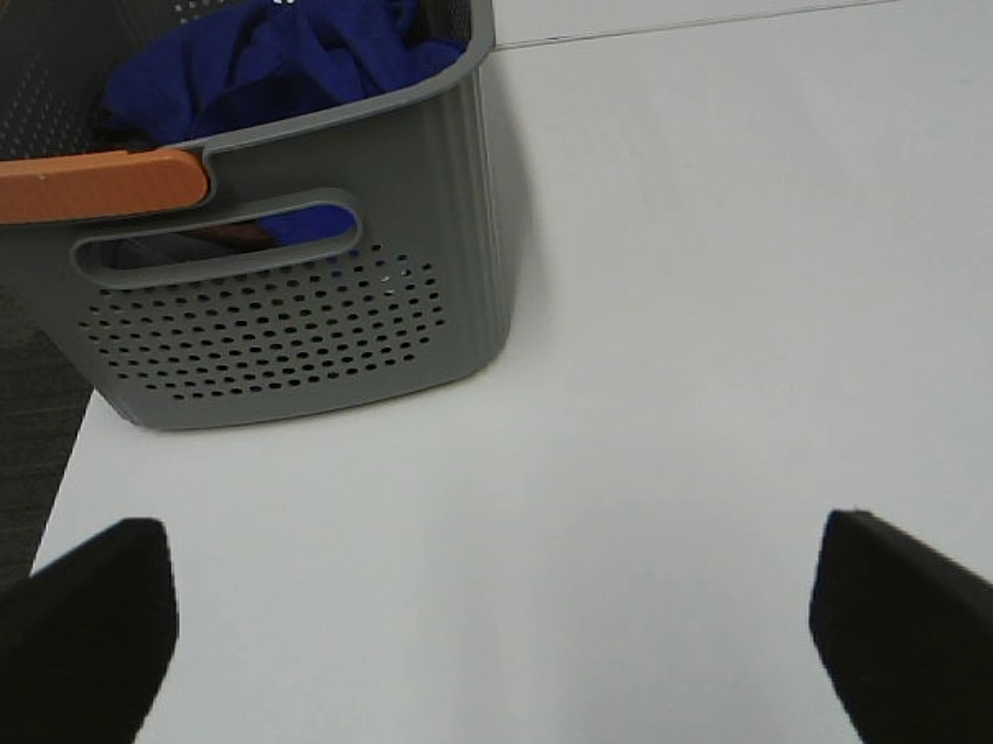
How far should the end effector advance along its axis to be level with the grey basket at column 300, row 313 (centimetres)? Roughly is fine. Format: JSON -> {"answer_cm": 27}
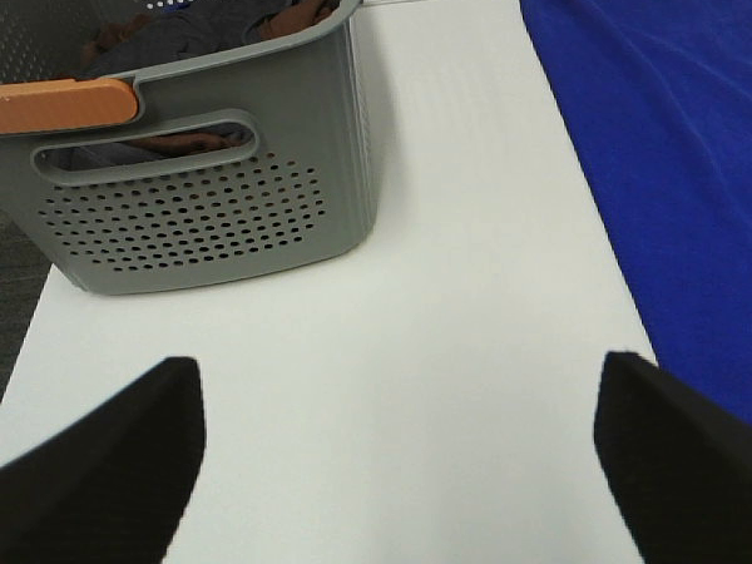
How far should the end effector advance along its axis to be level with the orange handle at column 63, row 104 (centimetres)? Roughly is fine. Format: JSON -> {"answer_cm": 21}
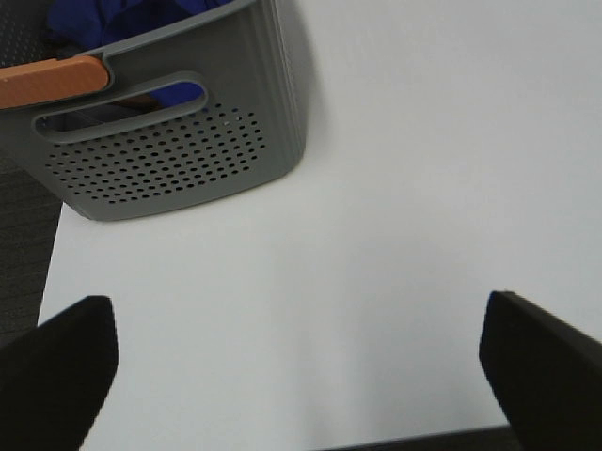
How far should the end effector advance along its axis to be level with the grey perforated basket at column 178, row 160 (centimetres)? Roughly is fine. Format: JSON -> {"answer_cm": 27}
